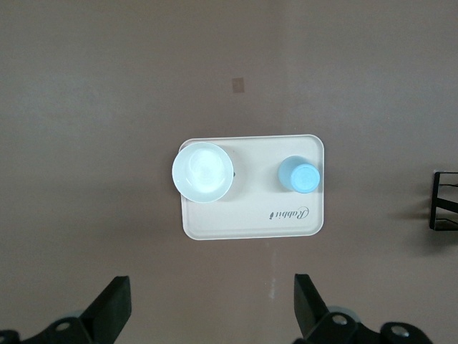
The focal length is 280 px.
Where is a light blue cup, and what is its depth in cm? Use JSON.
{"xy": [298, 175], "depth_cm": 50.8}
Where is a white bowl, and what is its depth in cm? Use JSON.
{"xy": [202, 168], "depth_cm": 57.3}
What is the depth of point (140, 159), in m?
0.588
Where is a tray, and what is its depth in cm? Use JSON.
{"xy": [256, 208], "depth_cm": 60.4}
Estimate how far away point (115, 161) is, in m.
0.588
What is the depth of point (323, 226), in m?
0.613
